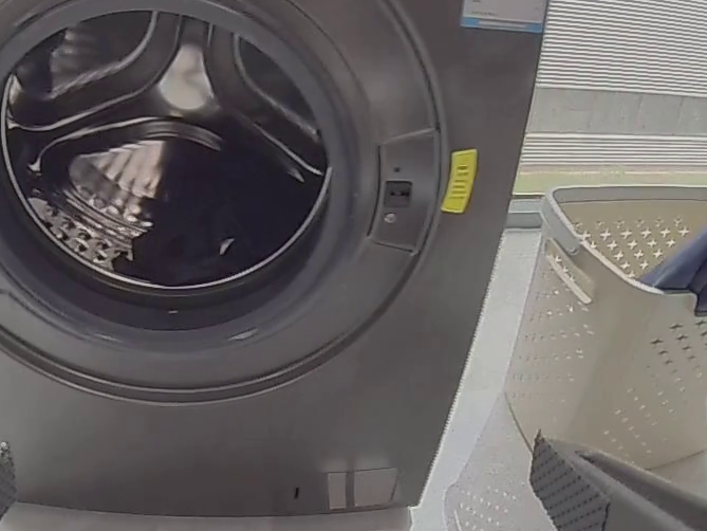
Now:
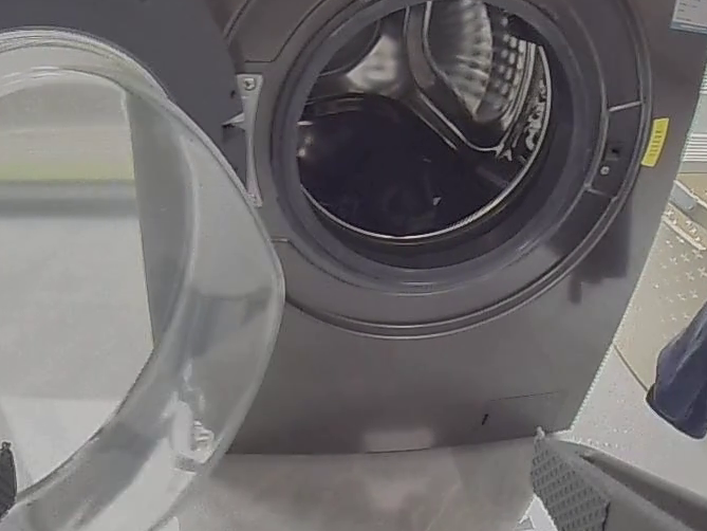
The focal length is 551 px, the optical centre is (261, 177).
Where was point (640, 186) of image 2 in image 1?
[446, 238]
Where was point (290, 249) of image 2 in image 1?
[7, 301]
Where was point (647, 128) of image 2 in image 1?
[445, 163]
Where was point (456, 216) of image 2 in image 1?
[240, 263]
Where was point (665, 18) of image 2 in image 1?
[450, 12]
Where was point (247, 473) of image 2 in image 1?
[41, 524]
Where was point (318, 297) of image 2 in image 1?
[67, 355]
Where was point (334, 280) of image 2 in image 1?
[74, 338]
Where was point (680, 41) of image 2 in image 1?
[485, 43]
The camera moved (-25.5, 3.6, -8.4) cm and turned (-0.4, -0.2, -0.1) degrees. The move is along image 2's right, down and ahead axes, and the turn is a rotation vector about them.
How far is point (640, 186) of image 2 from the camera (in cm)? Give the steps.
Same point in image 1: (446, 238)
Lens distortion: too large to triangulate
Estimated depth ≈ 52.5 cm
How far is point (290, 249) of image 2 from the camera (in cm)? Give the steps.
Same point in image 1: (7, 301)
Lens distortion: too large to triangulate
Estimated depth ≈ 55.5 cm
